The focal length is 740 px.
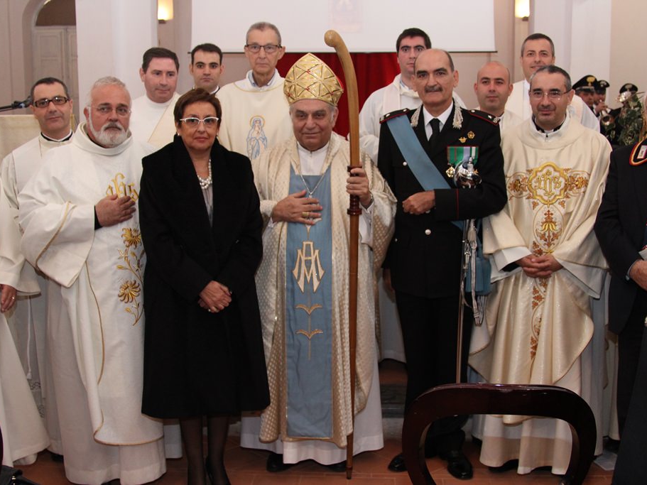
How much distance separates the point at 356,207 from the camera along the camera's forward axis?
3.75 m

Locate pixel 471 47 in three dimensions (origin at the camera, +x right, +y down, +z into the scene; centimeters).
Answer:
(148, -194, 738)

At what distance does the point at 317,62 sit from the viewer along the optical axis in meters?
3.81

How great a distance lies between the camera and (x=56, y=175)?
374cm

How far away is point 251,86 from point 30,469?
2734 mm

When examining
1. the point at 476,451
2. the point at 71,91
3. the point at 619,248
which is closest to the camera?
the point at 619,248

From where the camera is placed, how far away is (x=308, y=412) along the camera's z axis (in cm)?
389

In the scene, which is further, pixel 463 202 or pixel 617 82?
pixel 617 82

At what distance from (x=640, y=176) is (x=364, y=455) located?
6.97ft

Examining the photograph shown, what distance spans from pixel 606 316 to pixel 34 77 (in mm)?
9252

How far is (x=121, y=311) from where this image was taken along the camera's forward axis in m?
3.74

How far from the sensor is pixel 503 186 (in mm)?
3823

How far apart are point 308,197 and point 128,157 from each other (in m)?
0.95

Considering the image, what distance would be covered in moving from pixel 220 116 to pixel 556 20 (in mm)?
4470

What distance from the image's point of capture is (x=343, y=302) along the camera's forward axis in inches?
154

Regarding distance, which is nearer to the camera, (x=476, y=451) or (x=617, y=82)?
(x=476, y=451)

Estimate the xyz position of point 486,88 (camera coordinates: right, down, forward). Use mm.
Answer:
(1008, -955, 4584)

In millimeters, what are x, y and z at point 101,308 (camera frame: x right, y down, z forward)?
(-1112, 330, 3727)

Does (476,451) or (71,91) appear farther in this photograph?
(71,91)

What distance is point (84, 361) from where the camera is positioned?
12.1 feet

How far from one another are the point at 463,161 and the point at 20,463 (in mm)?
3003

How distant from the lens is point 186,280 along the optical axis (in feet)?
11.2

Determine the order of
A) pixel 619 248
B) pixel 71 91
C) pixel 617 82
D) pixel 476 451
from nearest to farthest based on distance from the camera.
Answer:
1. pixel 619 248
2. pixel 476 451
3. pixel 617 82
4. pixel 71 91
